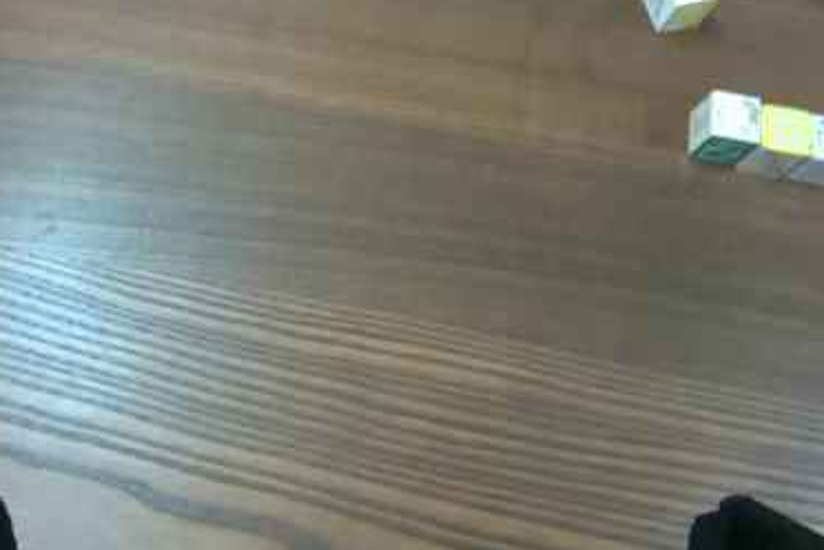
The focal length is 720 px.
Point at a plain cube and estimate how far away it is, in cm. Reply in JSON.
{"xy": [727, 111], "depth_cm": 41.7}
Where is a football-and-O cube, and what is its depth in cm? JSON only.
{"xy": [787, 131], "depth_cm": 41.5}
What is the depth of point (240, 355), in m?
0.391
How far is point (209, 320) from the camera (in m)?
0.396
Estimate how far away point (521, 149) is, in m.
0.435
